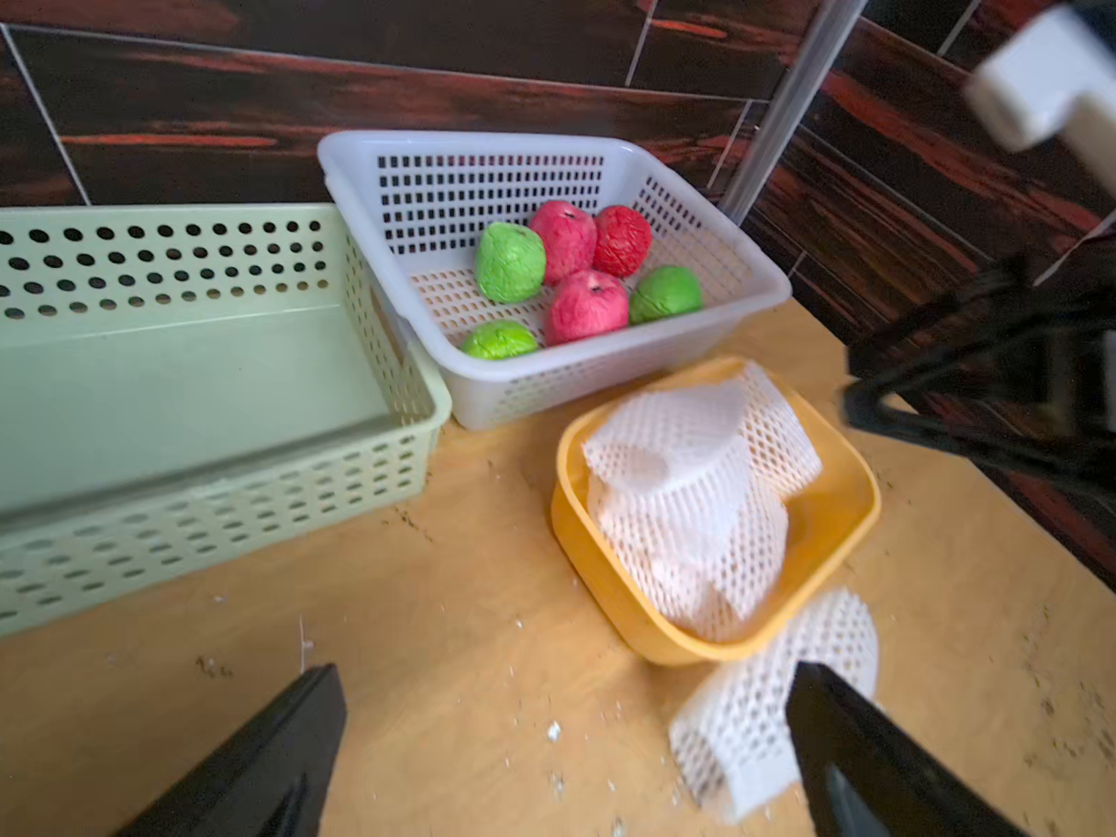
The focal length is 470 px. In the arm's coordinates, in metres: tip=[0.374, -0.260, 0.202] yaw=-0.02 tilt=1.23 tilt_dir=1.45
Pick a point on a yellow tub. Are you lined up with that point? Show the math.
Yellow tub: pixel (842, 508)
Where the gripper would land, going straight down: (447, 804)
Offset right in the image ~ 0.270 m
Offset up in the image ~ 0.175 m
Image right, in the arm's axes = (cos(yaw), sin(yaw)) = (cos(-0.02), sin(-0.02)) = (1.000, -0.020)
Image up, in the arm's axes = (-sin(yaw), cos(yaw)) = (0.020, 1.000)
Move = offset right * image right + offset up * image up = 0.270 * (1.000, -0.020) + 0.175 * (0.020, 1.000) = (0.274, 0.170) m
Goal = tip + move = (0.374, -0.260) + (0.274, 0.170) = (0.648, -0.090) m
Distance to move = sqrt(0.274**2 + 0.170**2) = 0.322 m
Lined up (within 0.02 m)? 0.322 >= 0.02, so no
